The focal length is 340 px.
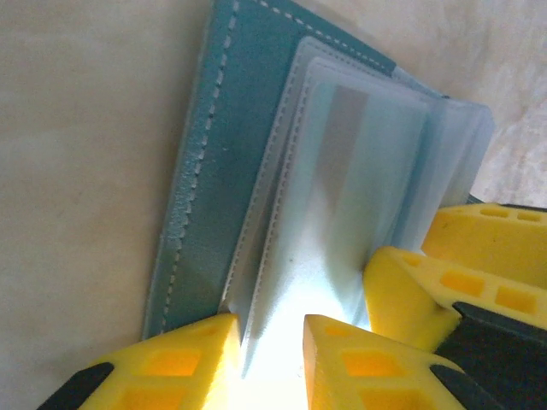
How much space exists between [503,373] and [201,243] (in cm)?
7.1

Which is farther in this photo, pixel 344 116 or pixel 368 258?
pixel 368 258

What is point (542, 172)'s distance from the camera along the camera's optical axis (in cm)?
29.7

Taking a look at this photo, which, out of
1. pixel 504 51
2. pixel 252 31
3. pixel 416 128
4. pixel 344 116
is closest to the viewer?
pixel 252 31

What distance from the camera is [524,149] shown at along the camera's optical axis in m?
0.235

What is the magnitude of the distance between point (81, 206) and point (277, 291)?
55 millimetres

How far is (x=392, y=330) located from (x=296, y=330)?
30 millimetres

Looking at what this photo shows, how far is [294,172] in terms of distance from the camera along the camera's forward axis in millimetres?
80

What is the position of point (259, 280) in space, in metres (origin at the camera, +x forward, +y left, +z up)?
(0.088, 0.002, -0.019)

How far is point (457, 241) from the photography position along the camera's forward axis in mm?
141

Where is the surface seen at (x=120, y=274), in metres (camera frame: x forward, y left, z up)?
(0.071, 0.031, -0.014)

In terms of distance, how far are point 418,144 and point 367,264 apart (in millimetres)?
44

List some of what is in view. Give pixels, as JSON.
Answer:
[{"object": "clear sleeve", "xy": [342, 196]}]

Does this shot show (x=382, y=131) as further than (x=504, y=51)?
No

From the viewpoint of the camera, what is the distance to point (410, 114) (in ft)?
0.331

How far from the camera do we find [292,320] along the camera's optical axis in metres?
0.104

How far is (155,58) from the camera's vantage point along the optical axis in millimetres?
61

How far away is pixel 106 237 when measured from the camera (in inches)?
2.61
